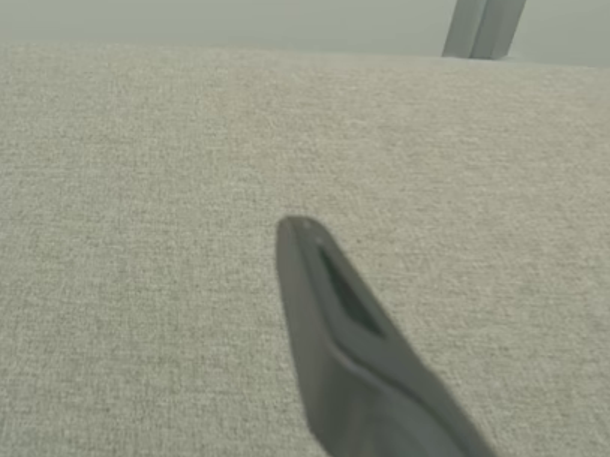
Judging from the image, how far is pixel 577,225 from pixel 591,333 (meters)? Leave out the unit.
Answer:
0.066
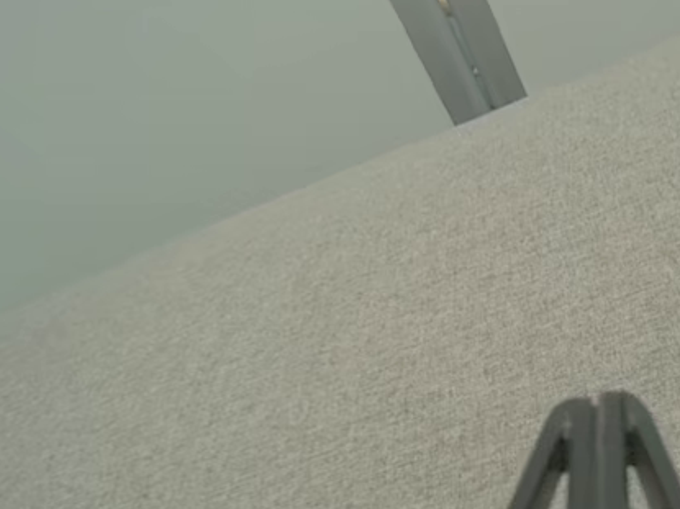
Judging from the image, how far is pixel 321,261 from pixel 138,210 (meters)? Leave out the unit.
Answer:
0.536
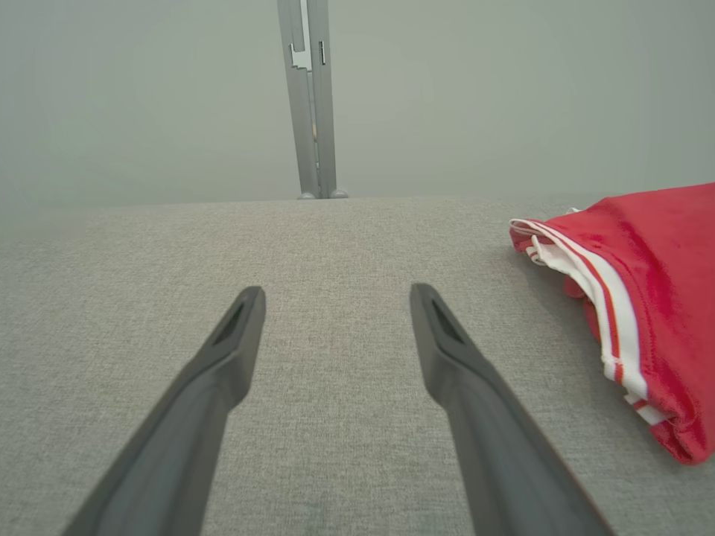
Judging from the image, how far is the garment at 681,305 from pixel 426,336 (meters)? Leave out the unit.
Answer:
0.188
